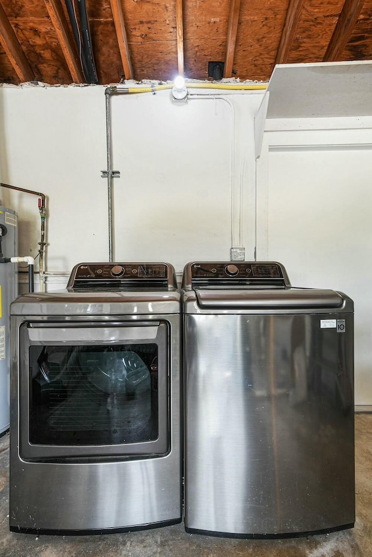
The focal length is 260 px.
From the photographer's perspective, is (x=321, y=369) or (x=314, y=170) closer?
(x=321, y=369)

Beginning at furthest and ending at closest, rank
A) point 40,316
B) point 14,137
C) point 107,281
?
point 14,137, point 107,281, point 40,316

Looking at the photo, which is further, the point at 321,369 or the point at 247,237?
the point at 247,237

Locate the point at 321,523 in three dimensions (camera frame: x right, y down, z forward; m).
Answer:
(0.56, 1.01, 1.07)

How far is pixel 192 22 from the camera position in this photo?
183 centimetres

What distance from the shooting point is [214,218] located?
2121mm

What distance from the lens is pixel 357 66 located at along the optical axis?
1583 millimetres

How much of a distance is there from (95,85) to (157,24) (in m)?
0.63

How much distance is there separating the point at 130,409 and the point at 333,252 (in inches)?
76.6

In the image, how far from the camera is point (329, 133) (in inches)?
81.7

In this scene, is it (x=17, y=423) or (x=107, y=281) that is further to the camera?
(x=107, y=281)

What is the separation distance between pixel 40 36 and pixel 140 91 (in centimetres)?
78

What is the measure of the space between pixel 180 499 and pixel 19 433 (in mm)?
731

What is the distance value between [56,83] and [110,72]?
1.50ft

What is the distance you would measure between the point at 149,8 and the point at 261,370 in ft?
7.89

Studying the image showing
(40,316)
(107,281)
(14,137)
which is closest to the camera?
(40,316)

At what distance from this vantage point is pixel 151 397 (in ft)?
3.59

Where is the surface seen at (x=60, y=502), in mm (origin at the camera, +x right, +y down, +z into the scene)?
(-515, 920, 1067)

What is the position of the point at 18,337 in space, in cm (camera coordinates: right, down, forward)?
(-69, 25, 107)

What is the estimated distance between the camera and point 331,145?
2.09m

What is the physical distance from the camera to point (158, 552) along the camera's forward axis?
104 centimetres

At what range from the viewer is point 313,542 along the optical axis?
3.55ft

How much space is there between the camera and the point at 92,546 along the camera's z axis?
1.07 meters
